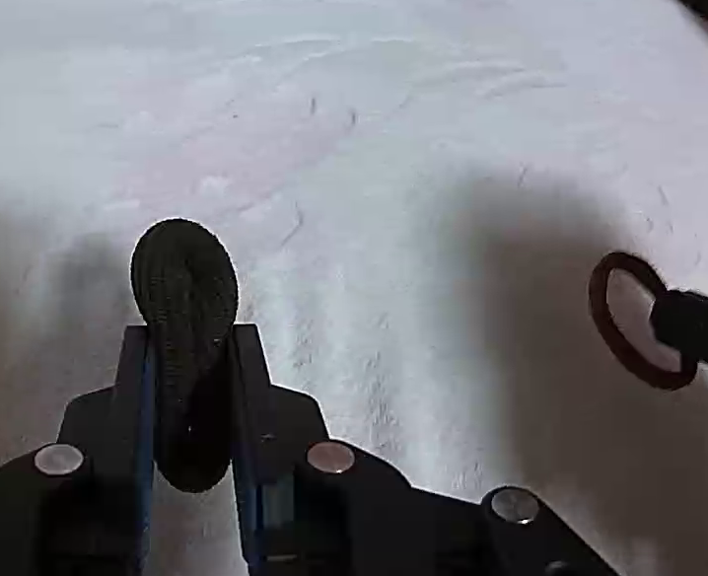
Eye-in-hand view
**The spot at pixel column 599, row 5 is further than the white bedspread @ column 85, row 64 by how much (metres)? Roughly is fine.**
0.22

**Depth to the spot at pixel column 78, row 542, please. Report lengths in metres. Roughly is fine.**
0.07

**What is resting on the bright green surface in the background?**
The surface is whitish, not green.

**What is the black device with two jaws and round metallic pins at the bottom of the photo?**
It is a robotic gripper.

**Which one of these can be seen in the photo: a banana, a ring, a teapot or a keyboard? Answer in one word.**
Ring

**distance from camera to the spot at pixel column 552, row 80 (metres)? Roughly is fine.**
0.32

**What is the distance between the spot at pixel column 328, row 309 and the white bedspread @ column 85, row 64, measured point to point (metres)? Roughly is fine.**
0.14

